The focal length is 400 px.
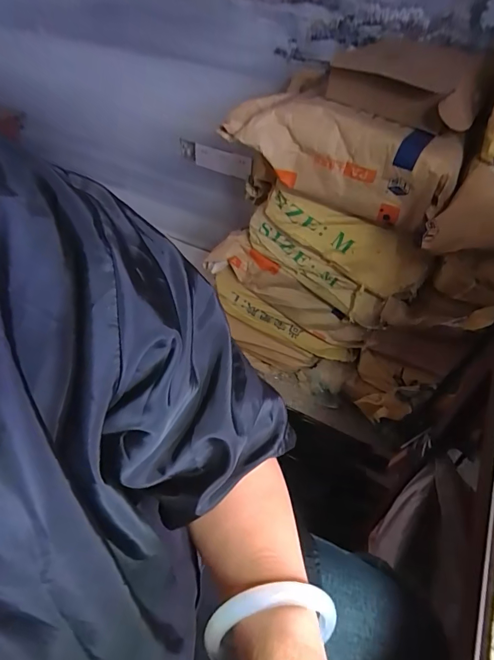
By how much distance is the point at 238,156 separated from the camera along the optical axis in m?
1.62

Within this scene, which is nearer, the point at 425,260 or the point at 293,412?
the point at 425,260

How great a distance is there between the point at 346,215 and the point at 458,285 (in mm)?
309

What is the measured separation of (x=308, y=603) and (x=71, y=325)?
18.0cm

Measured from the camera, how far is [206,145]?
169.0 cm

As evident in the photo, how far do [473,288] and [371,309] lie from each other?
0.823 feet

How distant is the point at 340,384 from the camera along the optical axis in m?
1.35

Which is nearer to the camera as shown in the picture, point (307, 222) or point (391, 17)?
point (307, 222)

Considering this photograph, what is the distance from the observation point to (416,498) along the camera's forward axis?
736mm

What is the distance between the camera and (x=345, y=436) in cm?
128.2

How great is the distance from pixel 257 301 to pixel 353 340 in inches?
13.47

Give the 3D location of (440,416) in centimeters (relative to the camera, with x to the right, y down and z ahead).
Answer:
(34.2, 15.3, 71.0)

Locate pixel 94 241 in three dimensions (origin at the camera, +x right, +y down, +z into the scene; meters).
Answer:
(-0.064, -0.037, 0.170)

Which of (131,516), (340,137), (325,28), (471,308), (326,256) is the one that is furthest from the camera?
(325,28)

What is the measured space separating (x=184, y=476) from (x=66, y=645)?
100 millimetres

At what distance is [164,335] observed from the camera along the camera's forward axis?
0.19 metres

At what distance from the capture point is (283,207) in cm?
106.6

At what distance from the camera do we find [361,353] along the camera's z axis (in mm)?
1252

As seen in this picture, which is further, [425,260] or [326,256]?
[326,256]

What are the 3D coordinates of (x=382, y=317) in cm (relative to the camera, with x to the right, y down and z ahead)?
(34.2, -3.2, 101.6)

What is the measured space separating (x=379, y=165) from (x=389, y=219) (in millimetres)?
123

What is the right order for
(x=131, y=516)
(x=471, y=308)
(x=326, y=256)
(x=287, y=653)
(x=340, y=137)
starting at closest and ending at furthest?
(x=287, y=653)
(x=131, y=516)
(x=340, y=137)
(x=471, y=308)
(x=326, y=256)

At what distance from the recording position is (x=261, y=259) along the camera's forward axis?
1.25m
